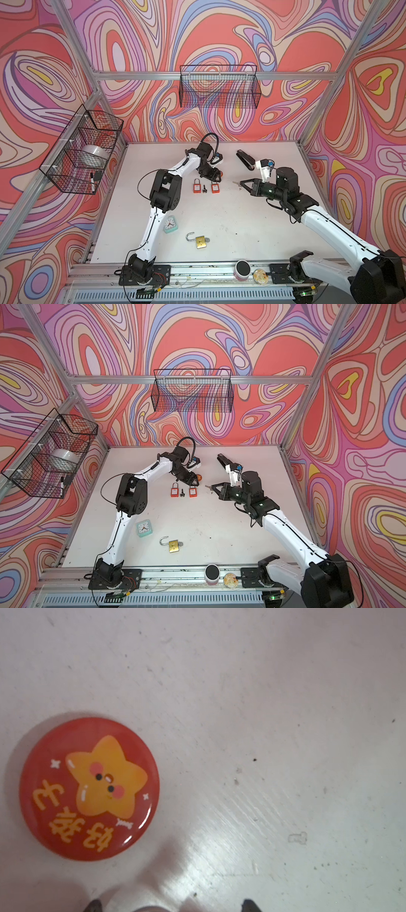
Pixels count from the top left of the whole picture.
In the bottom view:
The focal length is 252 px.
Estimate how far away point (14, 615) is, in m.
0.084
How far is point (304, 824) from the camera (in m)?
0.143
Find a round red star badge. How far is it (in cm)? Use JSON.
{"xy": [89, 788], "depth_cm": 9.1}
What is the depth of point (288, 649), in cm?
13.0
